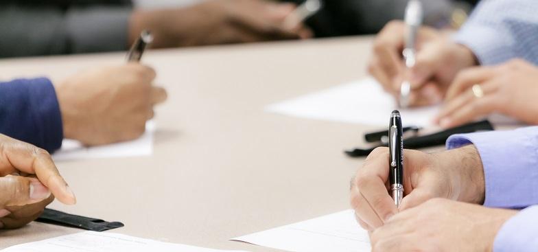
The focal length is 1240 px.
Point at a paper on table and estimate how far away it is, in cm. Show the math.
Location: (352, 105)
Edges: (265, 108), (437, 109)
Size in pixels = √((437 - 265)² + (109 - 108)²) = 172 px
Physical size ≈ 24.8 cm
Distance from the camera = focal length · physical size / size in pixels = 1240 · 24.8 / 172 = 178.8 cm
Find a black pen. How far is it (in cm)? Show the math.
Location: (396, 157)
Edges: (394, 110), (397, 207)
Size in pixels = √((397 - 394)² + (207 - 110)²) = 97 px
Physical size ≈ 9.6 cm
Distance from the camera = focal length · physical size / size in pixels = 1240 · 9.6 / 97 = 122.7 cm
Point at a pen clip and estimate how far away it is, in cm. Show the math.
Location: (393, 144)
Edges: (392, 166), (393, 125)
Size in pixels = √((393 - 392)² + (166 - 125)²) = 41 px
Physical size ≈ 4.2 cm
Distance from the camera = focal length · physical size / size in pixels = 1240 · 4.2 / 41 = 127.0 cm
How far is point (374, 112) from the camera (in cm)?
174.3
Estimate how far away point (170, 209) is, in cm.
137.0
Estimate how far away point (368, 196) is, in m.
1.228
